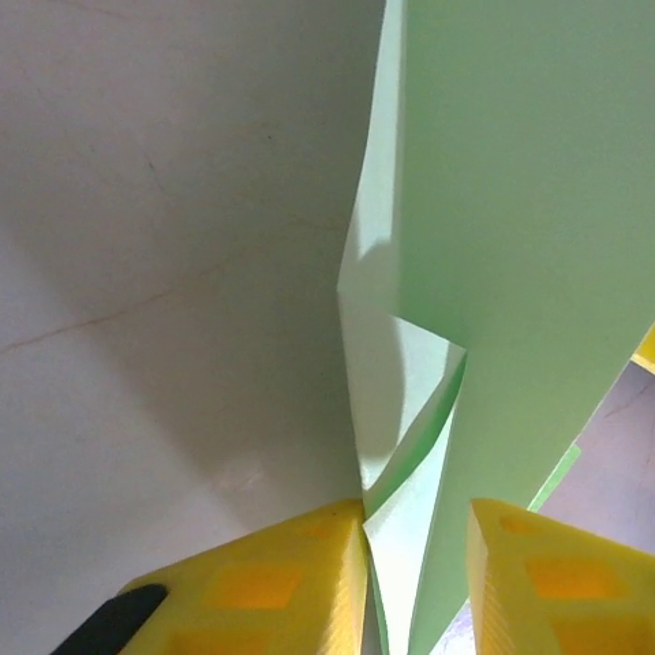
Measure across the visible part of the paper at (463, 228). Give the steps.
Actual size ≈ 6.3 cm
Edges: (364, 163), (638, 343)
Size in the image = √((638 - 364)² + (343 - 163)²) = 328 px
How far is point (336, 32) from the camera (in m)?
0.096
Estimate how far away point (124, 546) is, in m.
0.094
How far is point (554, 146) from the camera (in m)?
0.092
